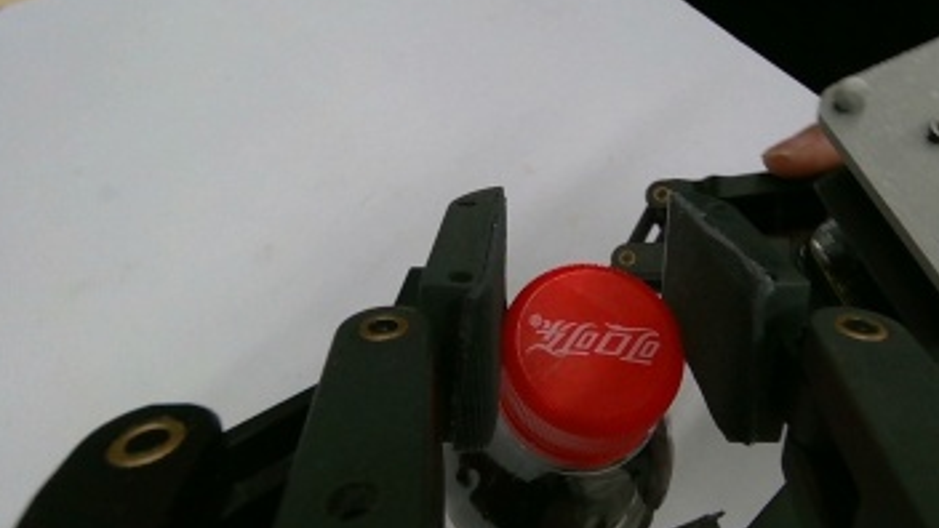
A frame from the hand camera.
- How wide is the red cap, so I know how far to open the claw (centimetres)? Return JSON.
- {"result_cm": 3.0}
